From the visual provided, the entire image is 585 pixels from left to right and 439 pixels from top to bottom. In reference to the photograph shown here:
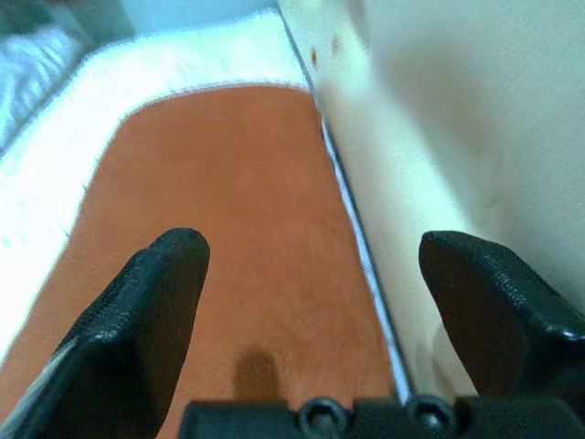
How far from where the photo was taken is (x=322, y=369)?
15.9cm

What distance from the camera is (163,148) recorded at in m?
0.296

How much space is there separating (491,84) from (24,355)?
24.0 centimetres

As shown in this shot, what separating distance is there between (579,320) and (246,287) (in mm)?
145

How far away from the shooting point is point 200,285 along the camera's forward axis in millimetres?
102

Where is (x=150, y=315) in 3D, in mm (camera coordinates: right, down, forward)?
(-25, 17, 65)

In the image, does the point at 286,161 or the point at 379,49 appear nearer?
the point at 379,49

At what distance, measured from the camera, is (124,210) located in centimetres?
25.1

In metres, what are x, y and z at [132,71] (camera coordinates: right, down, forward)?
(-0.292, -0.268, 0.678)

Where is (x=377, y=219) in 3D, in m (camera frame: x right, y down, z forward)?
(0.052, 0.001, 0.226)

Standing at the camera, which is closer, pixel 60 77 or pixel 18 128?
pixel 18 128

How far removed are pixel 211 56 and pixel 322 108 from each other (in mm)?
413

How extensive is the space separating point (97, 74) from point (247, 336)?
710 mm

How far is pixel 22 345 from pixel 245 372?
0.429ft

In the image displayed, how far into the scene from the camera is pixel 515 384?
66 mm

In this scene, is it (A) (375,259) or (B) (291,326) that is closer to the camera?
(B) (291,326)

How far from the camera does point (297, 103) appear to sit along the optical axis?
340 millimetres

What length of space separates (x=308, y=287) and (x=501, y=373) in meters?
0.123

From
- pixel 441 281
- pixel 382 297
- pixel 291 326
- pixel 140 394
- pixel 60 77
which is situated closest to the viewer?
pixel 140 394

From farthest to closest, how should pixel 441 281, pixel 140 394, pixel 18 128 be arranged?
pixel 18 128, pixel 441 281, pixel 140 394

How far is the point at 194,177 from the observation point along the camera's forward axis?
257 mm

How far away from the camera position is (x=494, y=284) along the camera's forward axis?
2.80 inches

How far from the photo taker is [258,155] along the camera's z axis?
0.269m
